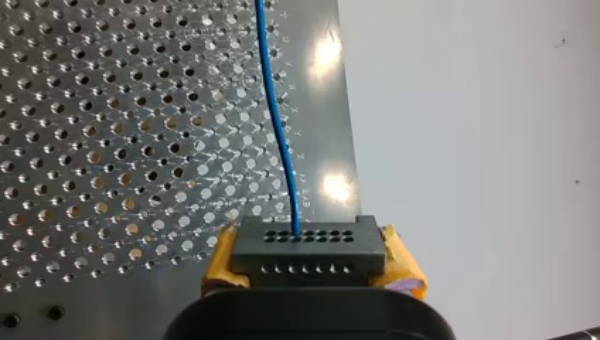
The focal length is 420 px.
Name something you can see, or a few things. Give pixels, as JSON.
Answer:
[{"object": "cable", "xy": [278, 121]}, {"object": "black connector", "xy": [306, 251]}]

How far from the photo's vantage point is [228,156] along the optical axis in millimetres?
352

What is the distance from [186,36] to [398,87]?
7.92 inches

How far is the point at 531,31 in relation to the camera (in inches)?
18.54

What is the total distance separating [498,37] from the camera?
0.456 metres

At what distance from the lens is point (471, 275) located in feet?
1.462

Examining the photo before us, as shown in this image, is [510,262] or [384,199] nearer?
[384,199]

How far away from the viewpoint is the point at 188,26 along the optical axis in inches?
13.54

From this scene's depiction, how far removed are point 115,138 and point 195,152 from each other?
6.2cm

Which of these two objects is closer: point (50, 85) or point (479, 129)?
point (50, 85)

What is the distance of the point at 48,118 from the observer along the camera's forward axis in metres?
0.324

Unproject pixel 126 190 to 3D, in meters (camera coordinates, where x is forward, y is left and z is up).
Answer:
(0.336, 0.138, -0.007)

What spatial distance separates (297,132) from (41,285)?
0.763ft

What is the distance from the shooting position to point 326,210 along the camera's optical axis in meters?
0.371

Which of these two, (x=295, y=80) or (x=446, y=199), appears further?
(x=446, y=199)

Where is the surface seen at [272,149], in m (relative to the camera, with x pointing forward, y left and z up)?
(0.360, 0.025, 0.027)

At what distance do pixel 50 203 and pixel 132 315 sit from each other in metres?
0.107

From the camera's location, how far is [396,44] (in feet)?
1.358
